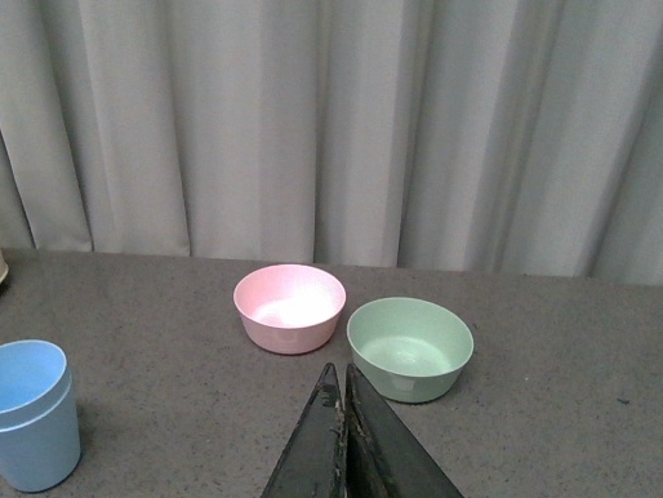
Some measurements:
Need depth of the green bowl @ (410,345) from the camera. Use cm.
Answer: 53.8 cm
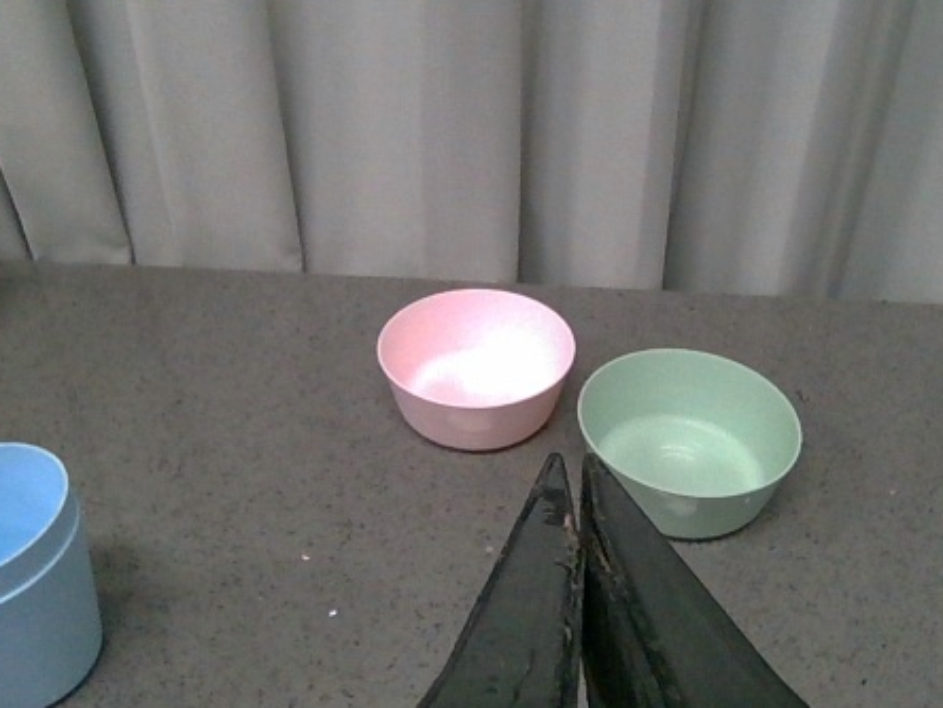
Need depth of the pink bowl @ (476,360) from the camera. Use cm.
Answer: 56.6 cm
